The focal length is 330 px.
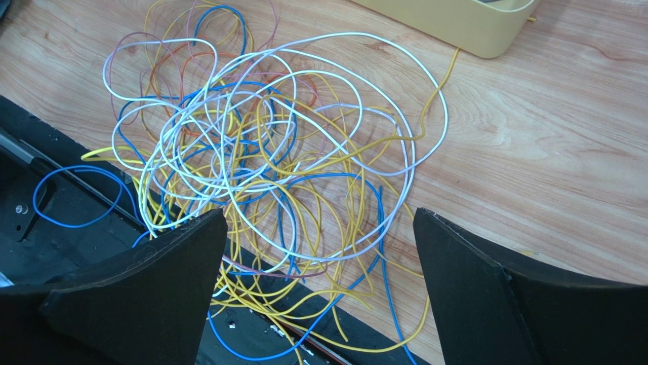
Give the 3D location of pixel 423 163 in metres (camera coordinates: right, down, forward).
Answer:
(0.079, -0.013, 0.248)

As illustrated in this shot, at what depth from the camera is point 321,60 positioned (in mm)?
283

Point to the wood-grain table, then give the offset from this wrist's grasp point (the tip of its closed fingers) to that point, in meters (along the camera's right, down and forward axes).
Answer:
[548, 152], offset (0.161, -0.038, 0.077)

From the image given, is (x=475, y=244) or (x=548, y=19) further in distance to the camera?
(x=548, y=19)

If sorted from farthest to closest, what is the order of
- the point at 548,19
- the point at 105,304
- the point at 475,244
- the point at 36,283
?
the point at 36,283, the point at 548,19, the point at 475,244, the point at 105,304

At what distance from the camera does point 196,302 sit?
114 mm

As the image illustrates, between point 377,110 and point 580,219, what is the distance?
160 mm

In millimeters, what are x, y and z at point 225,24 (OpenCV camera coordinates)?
(-92, -153, 316)

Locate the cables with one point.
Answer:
(281, 152)

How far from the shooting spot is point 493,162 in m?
0.23

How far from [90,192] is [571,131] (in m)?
0.43

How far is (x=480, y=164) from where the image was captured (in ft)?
0.78

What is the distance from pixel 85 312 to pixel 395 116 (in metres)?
0.23

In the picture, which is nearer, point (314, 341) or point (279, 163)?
point (314, 341)

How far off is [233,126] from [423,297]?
8.32 inches

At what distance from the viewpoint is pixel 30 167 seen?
1.145ft

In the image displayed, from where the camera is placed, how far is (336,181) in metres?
0.26

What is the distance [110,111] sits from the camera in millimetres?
340

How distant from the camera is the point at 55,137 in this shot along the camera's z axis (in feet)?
1.18
